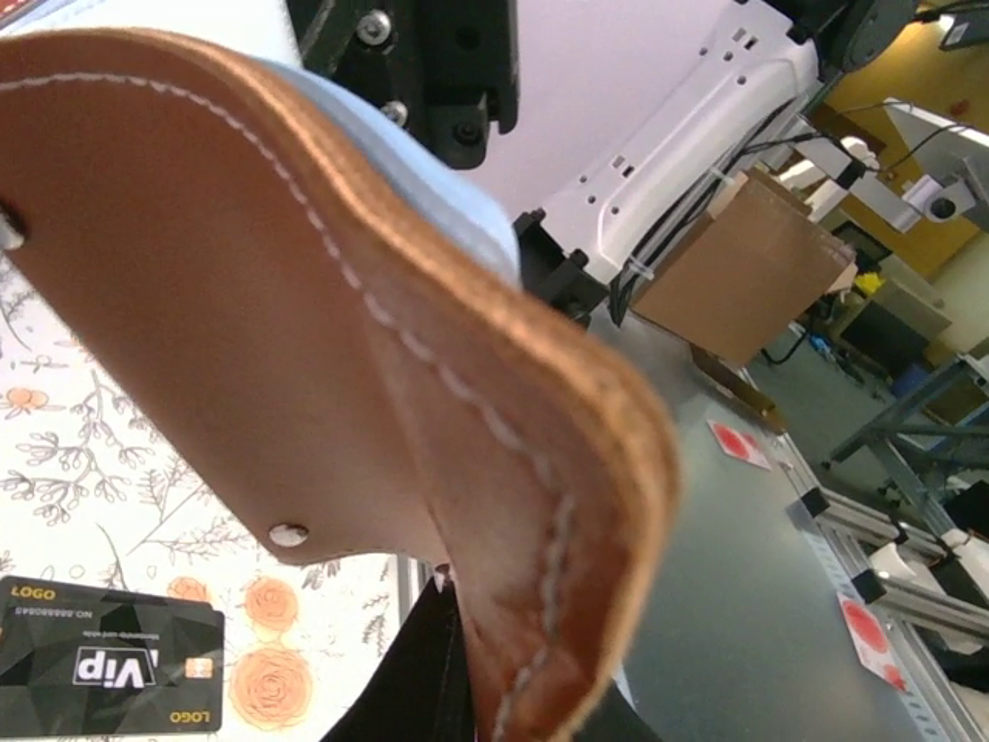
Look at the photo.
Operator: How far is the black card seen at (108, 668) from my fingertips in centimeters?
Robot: 24.7 cm
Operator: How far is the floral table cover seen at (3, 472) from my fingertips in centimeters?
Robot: 30.1 cm
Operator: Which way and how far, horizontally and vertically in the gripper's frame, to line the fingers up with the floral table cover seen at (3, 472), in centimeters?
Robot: 22.1 cm to the left, 9.8 cm down
